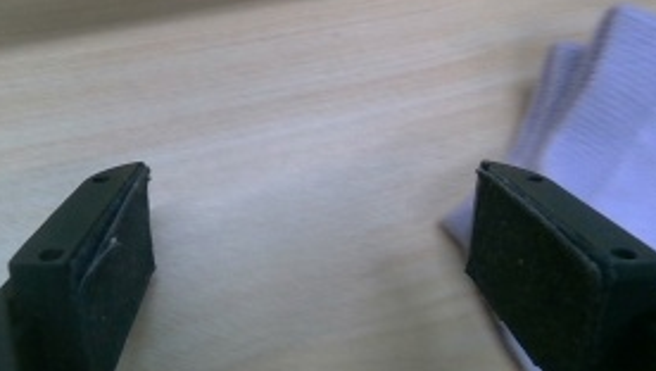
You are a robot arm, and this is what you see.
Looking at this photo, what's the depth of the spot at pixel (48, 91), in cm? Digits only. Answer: 10.9
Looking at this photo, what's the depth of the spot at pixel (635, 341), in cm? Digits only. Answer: 7.4
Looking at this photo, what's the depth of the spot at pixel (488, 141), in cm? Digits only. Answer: 14.0
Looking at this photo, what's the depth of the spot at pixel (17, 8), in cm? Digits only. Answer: 11.3
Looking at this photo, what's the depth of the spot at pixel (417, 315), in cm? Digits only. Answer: 11.9
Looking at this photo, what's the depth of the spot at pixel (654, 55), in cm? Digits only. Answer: 13.6
